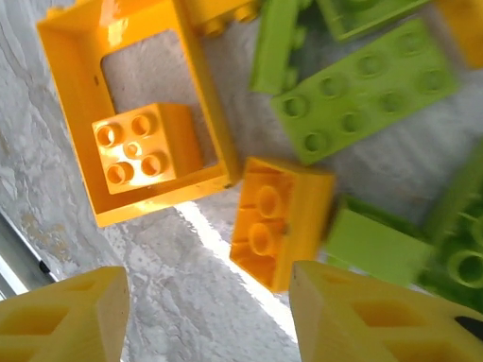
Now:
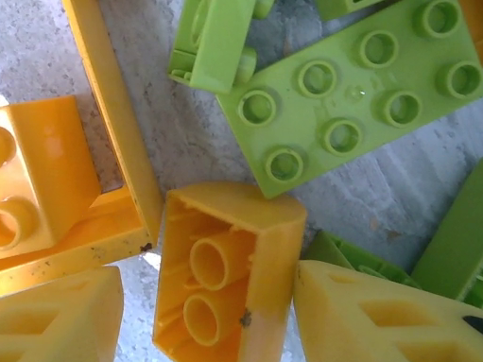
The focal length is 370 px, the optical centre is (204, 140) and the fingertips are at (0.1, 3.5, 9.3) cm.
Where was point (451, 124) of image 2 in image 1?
[457, 114]
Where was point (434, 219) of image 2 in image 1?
[448, 186]
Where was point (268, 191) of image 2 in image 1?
[304, 160]
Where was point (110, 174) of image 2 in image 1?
[209, 154]
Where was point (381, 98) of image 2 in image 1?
[377, 97]
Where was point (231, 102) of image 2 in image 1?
[277, 103]
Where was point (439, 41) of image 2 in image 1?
[413, 57]
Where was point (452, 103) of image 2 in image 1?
[428, 97]
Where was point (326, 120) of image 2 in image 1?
[341, 112]
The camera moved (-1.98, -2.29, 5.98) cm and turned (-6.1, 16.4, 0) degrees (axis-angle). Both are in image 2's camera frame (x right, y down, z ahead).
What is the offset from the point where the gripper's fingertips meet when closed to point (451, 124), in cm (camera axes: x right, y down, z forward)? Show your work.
In image 1: (457, 114)
Lens distortion: small
Corrected for the turn = (457, 114) rotated by (6.1, -16.4, 0) degrees = (326, 80)
Disparity in x = 326 - 451 = -125 px
Pixels from centre = 326 - 204 = 122 px
Depth = (focal length * move right - pixels from centre * move ahead) / disparity = (370 * (-1.98) - 122 * 5.98) / (-125) = (-732.6 - 729.56) / (-125) = -1462.16 / (-125) = 11.7 cm
Right of the camera = (x - centre x) * depth / focal length = (451 - 204) * 11.7 / 370 = 7.8 cm
Down from the camera = (y - centre y) * depth / focal length = (124 - 140) * 11.7 / 370 = -0.5 cm
From the fingertips = (right, down, depth) - fingertips = (7.8, -0.5, 11.7) - (0.1, 3.5, 9.3) = (7.7, -4.0, 2.4) cm
Would the fingertips close on that exact spot? no
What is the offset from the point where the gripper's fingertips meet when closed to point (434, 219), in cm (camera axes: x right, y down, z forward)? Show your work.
In image 1: (448, 186)
Lens distortion: small
Corrected for the turn = (448, 186) rotated by (6.1, -16.4, 0) degrees = (316, 143)
Disparity in x = 316 - 434 = -118 px
Pixels from centre = 316 - 204 = 112 px
Depth = (focal length * move right - pixels from centre * move ahead) / disparity = (370 * (-1.98) - 112 * 5.98) / (-118) = (-732.6 - 669.76) / (-118) = -1402.36 / (-118) = 11.9 cm
Right of the camera = (x - centre x) * depth / focal length = (434 - 204) * 11.9 / 370 = 7.4 cm
Down from the camera = (y - centre y) * depth / focal length = (219 - 140) * 11.9 / 370 = 2.5 cm
From the fingertips = (right, down, depth) - fingertips = (7.4, 2.5, 11.9) - (0.1, 3.5, 9.3) = (7.3, -1.0, 2.6) cm
Would the fingertips close on that exact spot? no
